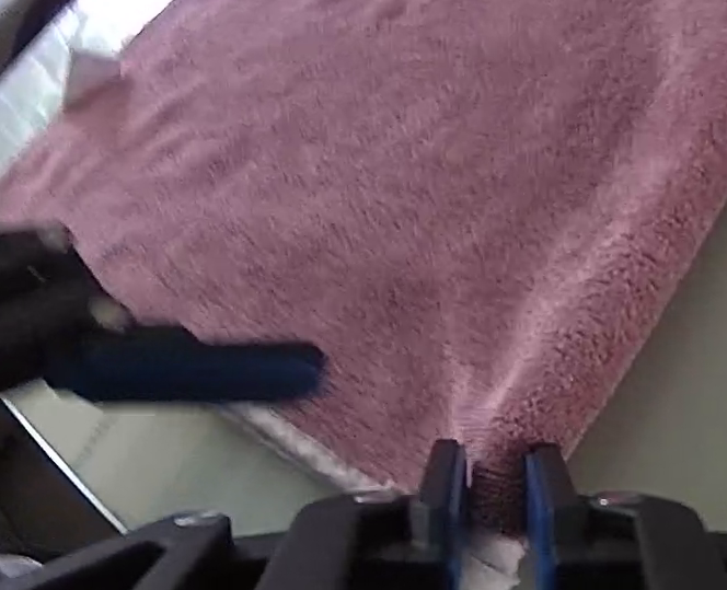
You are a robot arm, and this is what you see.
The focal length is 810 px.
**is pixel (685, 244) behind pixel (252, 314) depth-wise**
Nope

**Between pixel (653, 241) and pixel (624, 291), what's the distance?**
1.4 centimeters

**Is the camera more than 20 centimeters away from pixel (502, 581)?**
Nope

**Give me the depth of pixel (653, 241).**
17.3 centimeters

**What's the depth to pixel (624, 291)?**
17.0 centimeters

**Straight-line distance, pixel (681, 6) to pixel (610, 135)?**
5.5 centimeters

